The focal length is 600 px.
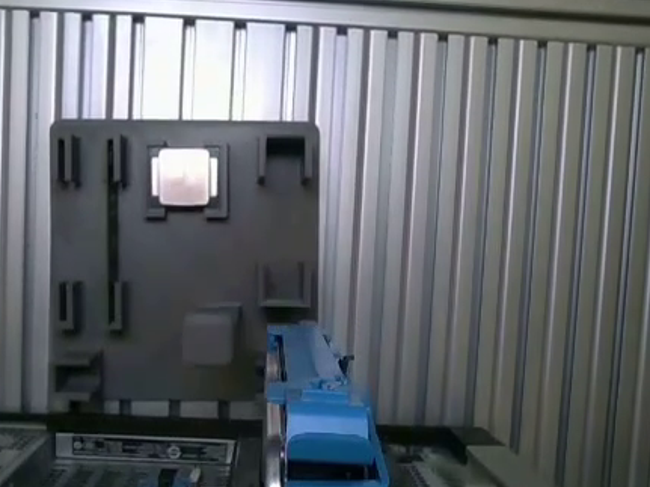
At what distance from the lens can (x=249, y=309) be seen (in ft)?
1.509

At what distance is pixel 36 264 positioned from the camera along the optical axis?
446mm

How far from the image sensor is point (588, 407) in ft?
1.634

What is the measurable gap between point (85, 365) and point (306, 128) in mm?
247

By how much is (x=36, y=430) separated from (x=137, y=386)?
0.084 m

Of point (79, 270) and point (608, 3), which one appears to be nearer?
point (79, 270)

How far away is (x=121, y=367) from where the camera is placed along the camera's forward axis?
0.446 m

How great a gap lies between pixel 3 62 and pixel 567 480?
22.04 inches

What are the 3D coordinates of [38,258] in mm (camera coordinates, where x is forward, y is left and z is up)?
(446, 223, -11)

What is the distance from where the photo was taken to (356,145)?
478 mm

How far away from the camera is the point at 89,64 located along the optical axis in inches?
17.84

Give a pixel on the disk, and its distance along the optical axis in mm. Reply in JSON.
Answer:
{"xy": [323, 430], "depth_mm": 127}

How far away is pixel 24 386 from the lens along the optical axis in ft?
1.453

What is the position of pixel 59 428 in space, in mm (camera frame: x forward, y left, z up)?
(431, 203, -142)

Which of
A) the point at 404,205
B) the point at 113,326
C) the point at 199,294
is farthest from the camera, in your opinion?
the point at 404,205

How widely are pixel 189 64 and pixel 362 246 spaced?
196 millimetres

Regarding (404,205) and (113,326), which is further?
(404,205)

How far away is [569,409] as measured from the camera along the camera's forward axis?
0.496 metres
